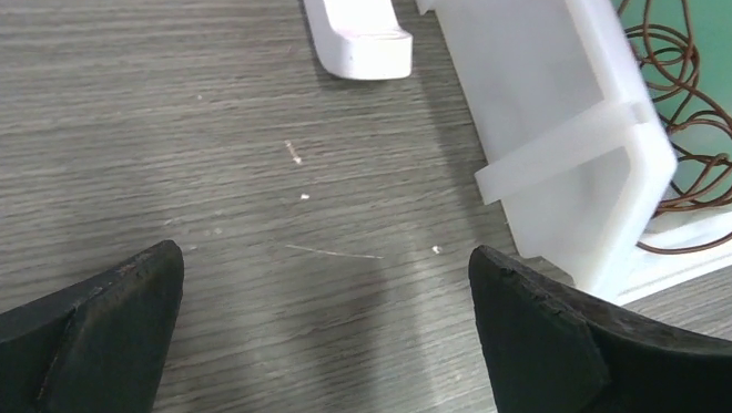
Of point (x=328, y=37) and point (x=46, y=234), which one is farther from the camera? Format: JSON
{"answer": "point (x=328, y=37)"}
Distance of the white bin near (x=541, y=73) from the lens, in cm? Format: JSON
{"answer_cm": 16.7}
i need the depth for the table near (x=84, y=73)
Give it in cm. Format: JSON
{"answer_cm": 16.3}
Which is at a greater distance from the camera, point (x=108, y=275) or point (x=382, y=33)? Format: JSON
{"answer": "point (x=382, y=33)"}
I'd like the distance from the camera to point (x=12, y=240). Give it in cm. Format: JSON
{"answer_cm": 14.3}
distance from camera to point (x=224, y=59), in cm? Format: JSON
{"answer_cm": 18.2}
